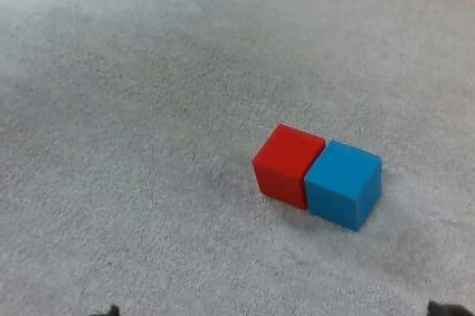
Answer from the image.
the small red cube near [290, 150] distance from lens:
0.486 m
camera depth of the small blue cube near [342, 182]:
0.461 m
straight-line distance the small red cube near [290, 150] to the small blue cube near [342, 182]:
0.048 m
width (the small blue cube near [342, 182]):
0.056 m
